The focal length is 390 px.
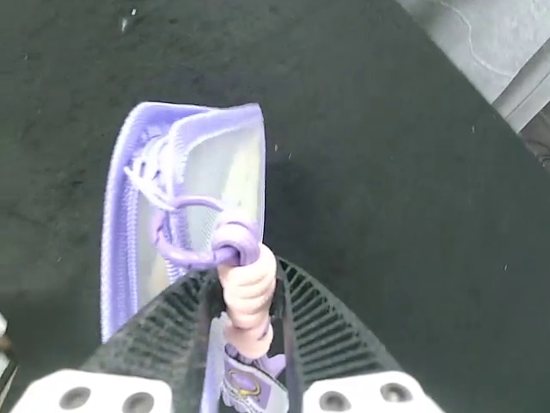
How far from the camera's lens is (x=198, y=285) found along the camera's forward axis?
11.5 cm

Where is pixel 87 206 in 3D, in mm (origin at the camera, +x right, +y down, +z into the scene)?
(-156, 3, 335)

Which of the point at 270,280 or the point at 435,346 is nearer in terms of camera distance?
the point at 270,280

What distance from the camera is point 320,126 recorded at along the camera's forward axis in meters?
0.381

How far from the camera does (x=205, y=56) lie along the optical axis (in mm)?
383

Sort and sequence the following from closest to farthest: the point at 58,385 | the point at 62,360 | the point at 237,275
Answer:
1. the point at 58,385
2. the point at 237,275
3. the point at 62,360

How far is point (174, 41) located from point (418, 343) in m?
0.361

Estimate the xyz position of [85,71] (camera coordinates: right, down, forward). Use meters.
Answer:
(-0.171, -0.121, 0.363)

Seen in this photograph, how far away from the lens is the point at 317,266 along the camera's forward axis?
1.144 ft

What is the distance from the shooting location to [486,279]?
0.367 metres

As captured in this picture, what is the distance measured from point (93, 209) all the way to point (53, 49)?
0.159 metres

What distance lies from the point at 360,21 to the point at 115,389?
0.429 metres

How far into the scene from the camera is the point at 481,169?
0.394 m

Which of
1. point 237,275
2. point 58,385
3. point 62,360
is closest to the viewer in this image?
point 58,385

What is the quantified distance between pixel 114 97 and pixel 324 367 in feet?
1.123

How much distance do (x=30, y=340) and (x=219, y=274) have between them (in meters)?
0.266

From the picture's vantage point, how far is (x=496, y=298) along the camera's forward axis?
36.3 centimetres

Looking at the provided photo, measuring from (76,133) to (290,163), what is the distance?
195 millimetres

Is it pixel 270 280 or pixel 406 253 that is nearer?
pixel 270 280

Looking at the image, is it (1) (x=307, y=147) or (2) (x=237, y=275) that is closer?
(2) (x=237, y=275)

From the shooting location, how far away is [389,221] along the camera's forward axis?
368mm

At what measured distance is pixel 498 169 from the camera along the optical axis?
39.7 cm

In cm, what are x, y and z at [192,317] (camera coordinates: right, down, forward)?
(-2.0, 3.0, 10.1)
